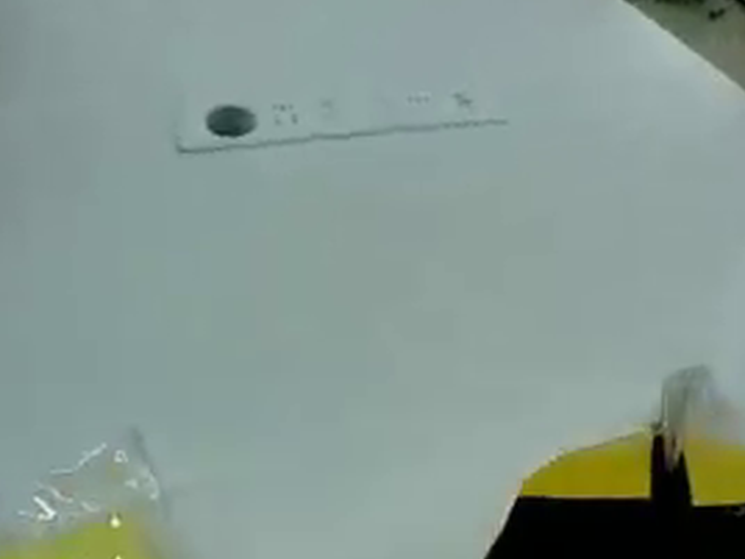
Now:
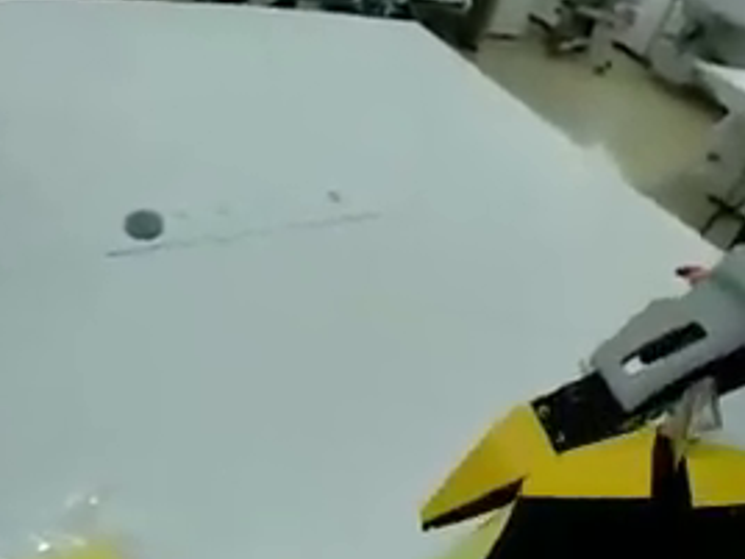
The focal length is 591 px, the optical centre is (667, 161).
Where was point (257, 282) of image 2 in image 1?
[360, 185]
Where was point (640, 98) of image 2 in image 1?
out of view
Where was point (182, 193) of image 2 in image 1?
[275, 88]
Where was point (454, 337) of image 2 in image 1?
[598, 261]
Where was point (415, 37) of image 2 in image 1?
out of view
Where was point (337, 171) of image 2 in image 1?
[461, 73]
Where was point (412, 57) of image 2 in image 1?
out of view
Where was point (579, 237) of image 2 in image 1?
[730, 163]
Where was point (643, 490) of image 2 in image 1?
on the gripper
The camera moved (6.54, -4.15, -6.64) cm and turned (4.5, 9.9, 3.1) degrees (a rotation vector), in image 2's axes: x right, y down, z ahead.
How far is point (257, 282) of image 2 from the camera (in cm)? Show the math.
In image 1: (360, 185)
Lens distortion: too large to triangulate
Depth ≈ 38.8 cm
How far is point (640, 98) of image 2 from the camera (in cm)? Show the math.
In image 1: out of view, so can't triangulate
Depth ≈ 451.1 cm
